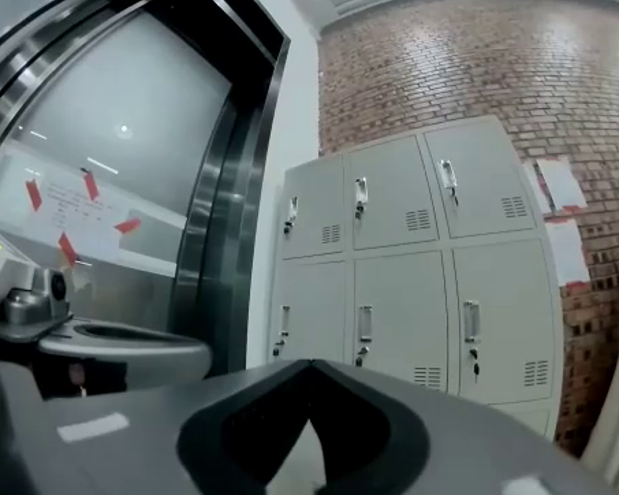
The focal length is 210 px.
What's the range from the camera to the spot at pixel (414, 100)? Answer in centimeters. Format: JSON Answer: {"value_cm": 117.5}
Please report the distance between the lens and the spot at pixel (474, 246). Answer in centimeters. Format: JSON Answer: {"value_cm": 46.7}
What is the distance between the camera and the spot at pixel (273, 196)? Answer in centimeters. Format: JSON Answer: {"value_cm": 89.8}
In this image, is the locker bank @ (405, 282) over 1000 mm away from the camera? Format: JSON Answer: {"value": false}
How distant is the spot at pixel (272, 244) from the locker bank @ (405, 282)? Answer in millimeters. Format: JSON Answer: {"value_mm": 526}
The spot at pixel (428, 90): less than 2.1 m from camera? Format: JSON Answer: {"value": true}
